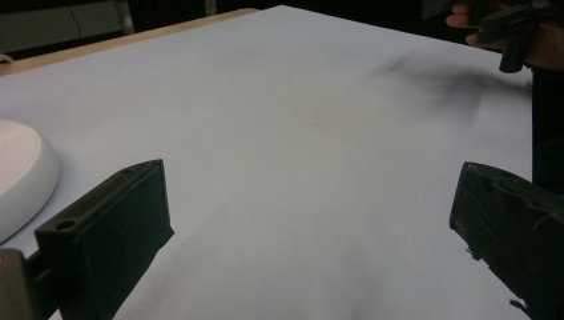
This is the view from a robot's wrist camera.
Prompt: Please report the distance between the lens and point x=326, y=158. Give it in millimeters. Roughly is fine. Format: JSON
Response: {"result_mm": 245}

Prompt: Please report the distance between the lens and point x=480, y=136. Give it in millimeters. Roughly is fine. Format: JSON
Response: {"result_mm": 286}

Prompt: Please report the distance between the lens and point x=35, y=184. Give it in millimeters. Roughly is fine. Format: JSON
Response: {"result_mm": 172}

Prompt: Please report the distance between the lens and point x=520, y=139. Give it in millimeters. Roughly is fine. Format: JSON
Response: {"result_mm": 286}

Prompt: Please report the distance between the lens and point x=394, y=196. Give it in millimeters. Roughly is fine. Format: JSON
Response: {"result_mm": 216}

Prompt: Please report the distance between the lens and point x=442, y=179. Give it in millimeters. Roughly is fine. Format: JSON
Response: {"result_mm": 234}

